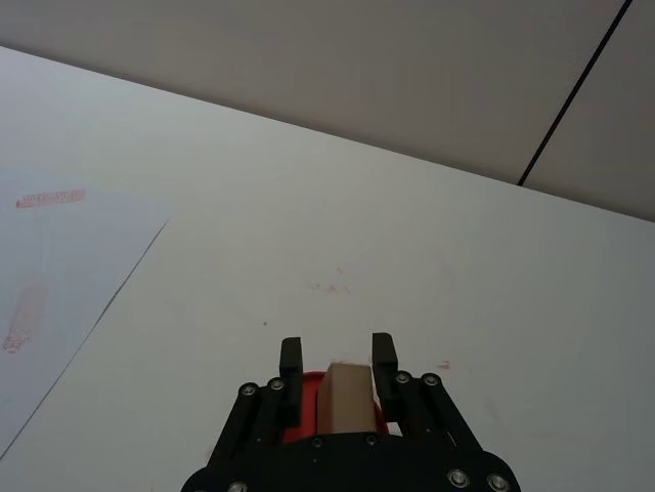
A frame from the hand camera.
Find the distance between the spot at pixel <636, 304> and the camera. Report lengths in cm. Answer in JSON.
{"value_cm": 31.0}
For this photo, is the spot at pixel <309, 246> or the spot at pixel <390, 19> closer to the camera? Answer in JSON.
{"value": "spot at pixel <309, 246>"}
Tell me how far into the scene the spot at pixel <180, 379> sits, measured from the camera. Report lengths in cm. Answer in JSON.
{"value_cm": 21.1}
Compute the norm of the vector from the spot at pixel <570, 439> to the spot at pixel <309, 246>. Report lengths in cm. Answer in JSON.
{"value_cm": 19.9}
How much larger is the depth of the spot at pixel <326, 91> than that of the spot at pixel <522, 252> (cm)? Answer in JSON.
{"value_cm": 6.5}
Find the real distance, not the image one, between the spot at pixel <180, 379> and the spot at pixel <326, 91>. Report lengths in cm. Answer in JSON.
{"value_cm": 29.5}
